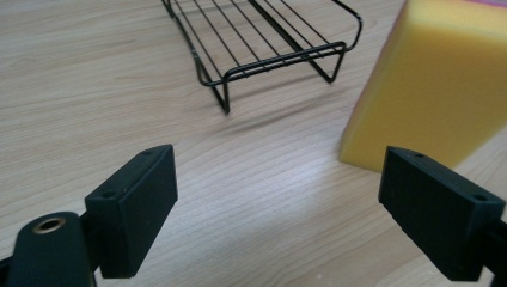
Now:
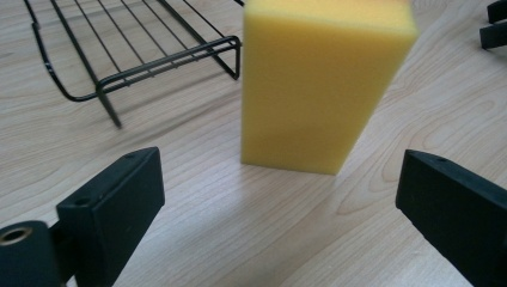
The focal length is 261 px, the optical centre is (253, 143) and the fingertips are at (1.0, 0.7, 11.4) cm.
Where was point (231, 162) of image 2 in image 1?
[329, 158]
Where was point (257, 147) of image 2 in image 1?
[363, 148]
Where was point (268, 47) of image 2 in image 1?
[419, 54]
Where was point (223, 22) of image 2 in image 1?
[316, 28]
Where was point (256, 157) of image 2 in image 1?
[358, 157]
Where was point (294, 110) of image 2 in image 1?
[417, 117]
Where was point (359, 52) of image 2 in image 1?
out of view
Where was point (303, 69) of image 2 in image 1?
[445, 79]
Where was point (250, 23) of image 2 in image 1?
[412, 31]
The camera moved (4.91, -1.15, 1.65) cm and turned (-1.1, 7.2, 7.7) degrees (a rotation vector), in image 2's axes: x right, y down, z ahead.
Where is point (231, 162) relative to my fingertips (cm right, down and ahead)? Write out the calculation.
In image 1: (329, 158)
Lens distortion: small
Without the rotation = (329, 158) rotated by (1.1, -7.2, -7.7) degrees = (296, 145)
Shift in x = 296 - 231 = 65 px
Pixels from centre = 296 - 253 = 43 px
Depth = (focal length * move right - pixels from centre * move ahead) / shift = (261 * 4.91 - 43 * 1.65) / 65 = (1281.51 - 70.95) / 65 = 1210.56 / 65 = 18.6 cm
Right of the camera = (x - centre x) * depth / focal length = (231 - 253) * 18.6 / 261 = -1.6 cm
Down from the camera = (y - centre y) * depth / focal length = (162 - 143) * 18.6 / 261 = 1.4 cm
Offset = (right, down, depth) - fingertips = (-1.6, 1.4, 18.6) - (1.0, 0.7, 11.4) = (-2.6, 0.7, 7.2) cm
Between the fingers? no
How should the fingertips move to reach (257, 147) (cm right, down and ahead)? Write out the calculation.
In image 1: (363, 148)
Lens distortion: small
Without the rotation = (363, 148) rotated by (1.1, -7.2, -7.7) degrees = (326, 131)
Shift in x = 326 - 257 = 69 px
Pixels from centre = 326 - 253 = 73 px
Depth = (focal length * move right - pixels from centre * move ahead) / shift = (261 * 4.91 - 73 * 1.65) / 69 = (1281.51 - 120.45) / 69 = 1161.06 / 69 = 16.8 cm
Right of the camera = (x - centre x) * depth / focal length = (257 - 253) * 16.8 / 261 = 0.3 cm
Down from the camera = (y - centre y) * depth / focal length = (147 - 143) * 16.8 / 261 = 0.3 cm
Offset = (right, down, depth) - fingertips = (0.3, 0.3, 16.8) - (1.0, 0.7, 11.4) = (-0.7, -0.4, 5.4) cm
Between the fingers? no
